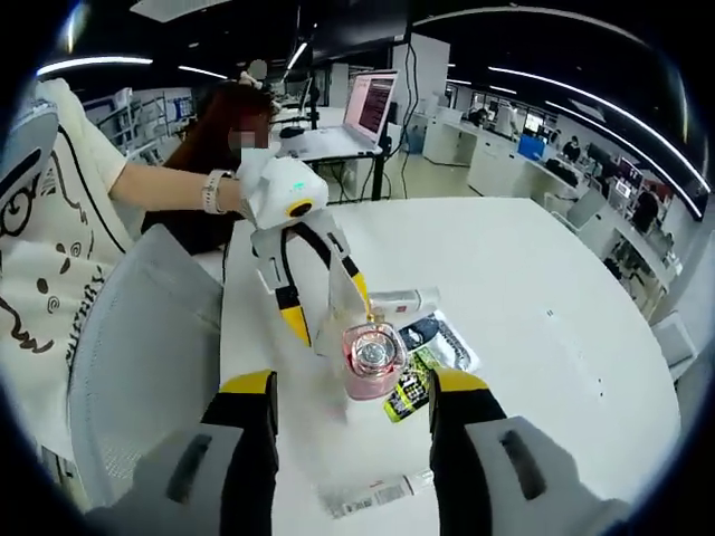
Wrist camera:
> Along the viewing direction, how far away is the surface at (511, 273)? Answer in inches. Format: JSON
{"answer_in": 17.6}
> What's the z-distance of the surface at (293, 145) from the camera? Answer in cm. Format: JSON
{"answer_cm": 64.1}
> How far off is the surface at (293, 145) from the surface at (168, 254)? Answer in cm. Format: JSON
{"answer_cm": 51.6}
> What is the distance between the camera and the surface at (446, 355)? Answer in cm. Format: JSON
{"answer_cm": 30.3}
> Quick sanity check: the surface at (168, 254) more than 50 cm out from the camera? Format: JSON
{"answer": false}
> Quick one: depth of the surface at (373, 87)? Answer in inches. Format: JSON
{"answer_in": 22.1}
